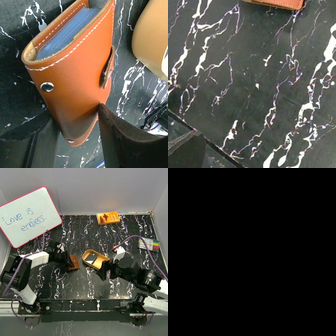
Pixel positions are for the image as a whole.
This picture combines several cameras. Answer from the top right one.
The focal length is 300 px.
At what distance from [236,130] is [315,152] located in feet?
0.362

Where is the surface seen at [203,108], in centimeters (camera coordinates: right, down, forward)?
(-6.4, 3.4, 41.9)

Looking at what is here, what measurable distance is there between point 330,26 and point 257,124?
15.0cm

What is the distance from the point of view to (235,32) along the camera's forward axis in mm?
412

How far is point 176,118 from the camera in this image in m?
0.445

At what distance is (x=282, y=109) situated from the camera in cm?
36.1

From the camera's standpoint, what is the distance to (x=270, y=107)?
14.53 inches

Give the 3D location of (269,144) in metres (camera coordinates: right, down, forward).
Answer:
(0.022, 0.075, 0.362)

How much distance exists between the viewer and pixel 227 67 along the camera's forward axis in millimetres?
410

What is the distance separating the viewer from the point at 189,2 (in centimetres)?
46.1

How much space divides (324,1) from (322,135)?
161 mm

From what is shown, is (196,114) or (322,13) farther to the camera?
(196,114)

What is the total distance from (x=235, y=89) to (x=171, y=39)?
0.454ft

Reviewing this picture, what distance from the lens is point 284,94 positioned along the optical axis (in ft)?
1.190

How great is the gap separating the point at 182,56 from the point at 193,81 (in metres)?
0.043

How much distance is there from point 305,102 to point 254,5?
15.1 cm

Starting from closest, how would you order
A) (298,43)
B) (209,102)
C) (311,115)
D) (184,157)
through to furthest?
(184,157) < (311,115) < (298,43) < (209,102)

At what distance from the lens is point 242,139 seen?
0.381 metres

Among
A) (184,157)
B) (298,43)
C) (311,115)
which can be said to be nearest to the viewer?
(184,157)

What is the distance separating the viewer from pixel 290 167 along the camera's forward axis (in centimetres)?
34.4

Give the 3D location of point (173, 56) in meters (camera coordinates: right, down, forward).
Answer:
(-0.112, -0.039, 0.460)
